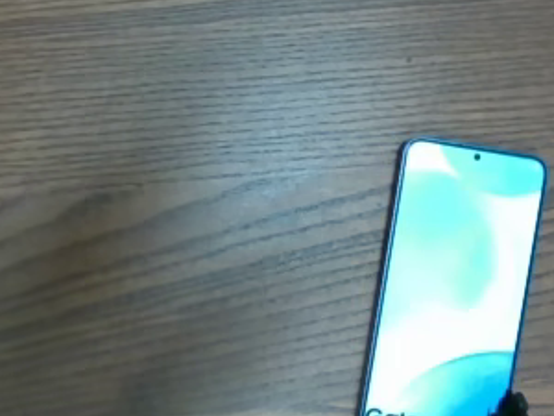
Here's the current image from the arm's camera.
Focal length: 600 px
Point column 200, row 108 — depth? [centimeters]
About 30.6 cm
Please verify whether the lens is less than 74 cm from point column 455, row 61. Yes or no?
Yes
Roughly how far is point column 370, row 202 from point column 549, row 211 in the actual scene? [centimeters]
About 9.6 cm
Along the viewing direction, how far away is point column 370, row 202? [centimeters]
About 31.9 cm
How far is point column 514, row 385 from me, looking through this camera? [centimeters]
About 33.1 cm
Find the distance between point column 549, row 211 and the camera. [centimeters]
About 33.3 cm
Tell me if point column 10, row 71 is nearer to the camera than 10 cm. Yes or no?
No
